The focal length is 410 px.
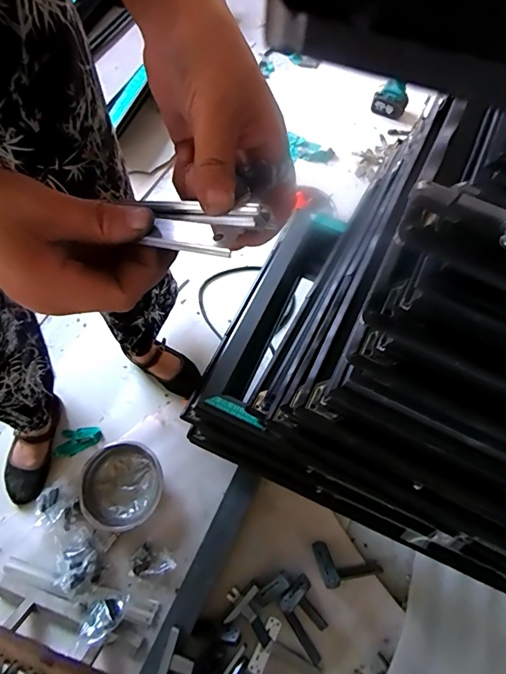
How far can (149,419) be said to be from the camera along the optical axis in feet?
3.387

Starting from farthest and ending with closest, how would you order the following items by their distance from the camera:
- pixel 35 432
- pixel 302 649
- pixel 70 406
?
1. pixel 70 406
2. pixel 35 432
3. pixel 302 649

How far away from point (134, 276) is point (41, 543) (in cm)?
95.3

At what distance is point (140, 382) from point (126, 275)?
2.987ft

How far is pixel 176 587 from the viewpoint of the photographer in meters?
0.881

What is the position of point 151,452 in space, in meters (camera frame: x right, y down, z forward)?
(-0.236, 0.269, 0.963)

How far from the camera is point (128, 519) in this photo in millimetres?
932

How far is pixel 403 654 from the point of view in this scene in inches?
33.56

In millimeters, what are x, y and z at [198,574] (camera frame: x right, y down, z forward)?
(-111, 483, 842)

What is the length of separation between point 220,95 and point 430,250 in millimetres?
133

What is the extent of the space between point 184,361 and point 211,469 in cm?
28.4

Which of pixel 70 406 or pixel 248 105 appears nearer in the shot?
pixel 248 105

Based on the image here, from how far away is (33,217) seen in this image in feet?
0.688

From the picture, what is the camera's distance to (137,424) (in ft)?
3.333

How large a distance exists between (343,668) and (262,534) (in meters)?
0.298

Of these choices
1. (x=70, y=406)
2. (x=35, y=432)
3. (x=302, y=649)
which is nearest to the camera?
(x=302, y=649)

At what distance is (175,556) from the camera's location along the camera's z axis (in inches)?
35.96

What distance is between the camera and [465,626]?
85.9cm

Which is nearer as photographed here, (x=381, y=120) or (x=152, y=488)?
(x=152, y=488)

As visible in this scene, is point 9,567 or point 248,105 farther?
point 9,567

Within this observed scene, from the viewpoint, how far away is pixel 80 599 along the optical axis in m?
0.865

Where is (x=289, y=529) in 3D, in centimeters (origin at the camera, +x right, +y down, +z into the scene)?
(8.5, 44.3, 95.3)

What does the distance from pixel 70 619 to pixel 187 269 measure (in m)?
0.892
